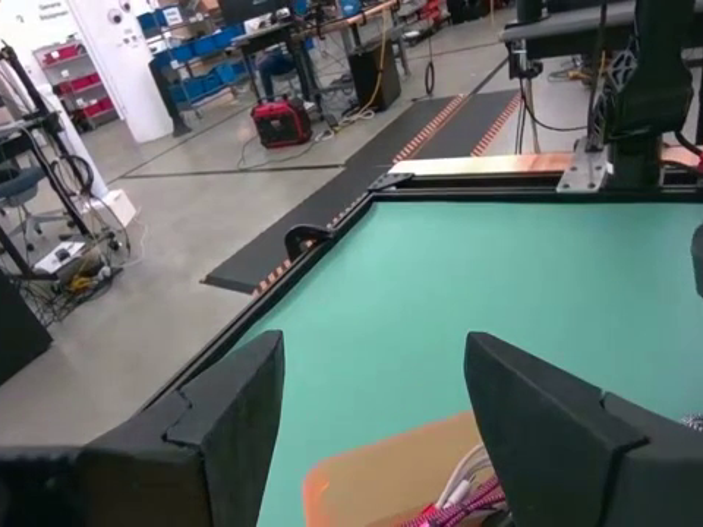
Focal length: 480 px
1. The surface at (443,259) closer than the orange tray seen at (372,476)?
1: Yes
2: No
2
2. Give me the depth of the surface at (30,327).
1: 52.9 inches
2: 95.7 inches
2
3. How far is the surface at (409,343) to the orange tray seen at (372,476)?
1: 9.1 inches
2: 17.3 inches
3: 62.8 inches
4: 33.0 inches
1
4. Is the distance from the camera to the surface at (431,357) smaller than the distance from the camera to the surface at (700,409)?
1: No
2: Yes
1
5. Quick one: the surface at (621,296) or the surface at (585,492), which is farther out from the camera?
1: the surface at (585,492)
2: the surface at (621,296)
2
